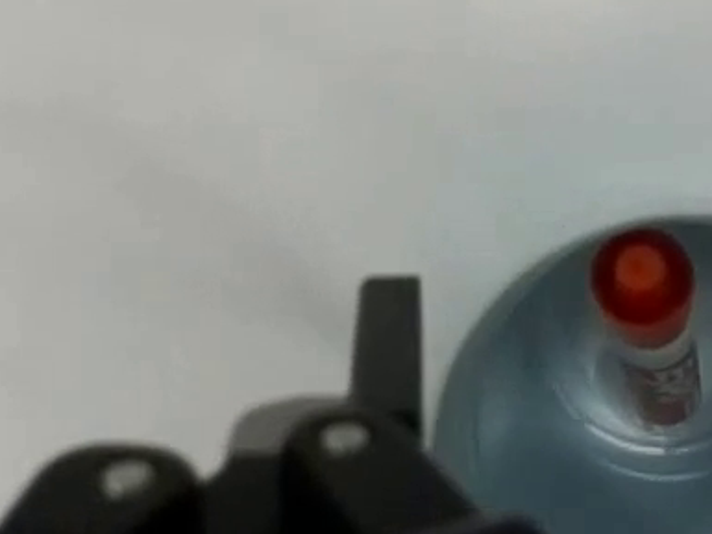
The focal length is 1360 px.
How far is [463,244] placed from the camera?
0.356 m

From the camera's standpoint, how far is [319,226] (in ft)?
1.180

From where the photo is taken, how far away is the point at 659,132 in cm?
34.3

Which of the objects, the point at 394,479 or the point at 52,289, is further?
the point at 52,289

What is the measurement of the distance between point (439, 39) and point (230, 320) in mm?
94

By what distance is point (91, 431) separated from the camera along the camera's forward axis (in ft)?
1.246

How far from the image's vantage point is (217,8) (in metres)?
0.352

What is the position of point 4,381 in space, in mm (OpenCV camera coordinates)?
(-96, 31, 380)

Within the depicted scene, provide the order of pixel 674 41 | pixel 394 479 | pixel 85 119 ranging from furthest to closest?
pixel 85 119, pixel 674 41, pixel 394 479

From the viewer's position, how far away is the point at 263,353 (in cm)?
36.9

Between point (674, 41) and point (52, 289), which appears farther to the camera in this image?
point (52, 289)

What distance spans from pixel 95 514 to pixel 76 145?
26.3cm

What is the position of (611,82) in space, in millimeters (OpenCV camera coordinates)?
(65, -47, 342)

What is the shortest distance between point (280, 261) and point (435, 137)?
53mm

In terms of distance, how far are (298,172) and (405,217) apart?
31 mm

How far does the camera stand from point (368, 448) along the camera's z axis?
12.2 centimetres

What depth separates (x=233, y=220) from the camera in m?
0.362
